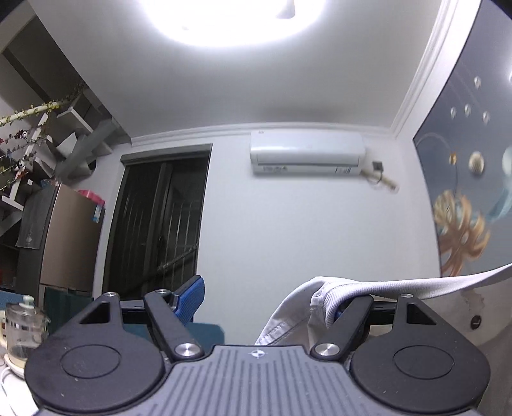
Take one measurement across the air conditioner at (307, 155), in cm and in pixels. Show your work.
Physical span: about 30.3 cm
Opposite edges: (307, 173), (308, 129)
Span in pixels = sqrt((308 - 307)^2 + (173 - 129)^2) = 44 px
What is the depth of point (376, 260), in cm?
140.6
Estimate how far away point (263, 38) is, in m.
1.029
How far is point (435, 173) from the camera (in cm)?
113.9
